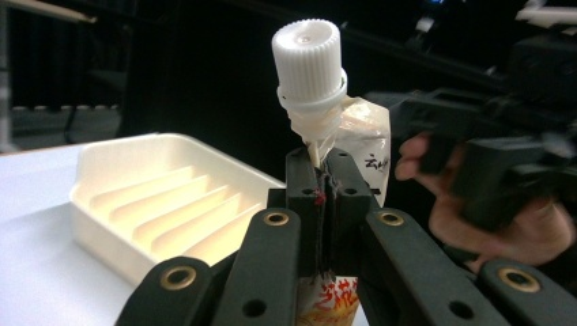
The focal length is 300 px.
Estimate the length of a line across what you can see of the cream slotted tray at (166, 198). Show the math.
Actual size ~ 17.1 cm
Opposite edges: (127, 279), (196, 140)
Size in the image = sqrt((196 - 127)**2 + (279 - 140)**2) = 155 px
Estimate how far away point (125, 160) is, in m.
0.314
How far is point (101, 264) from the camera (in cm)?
27.1
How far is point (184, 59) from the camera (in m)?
1.263
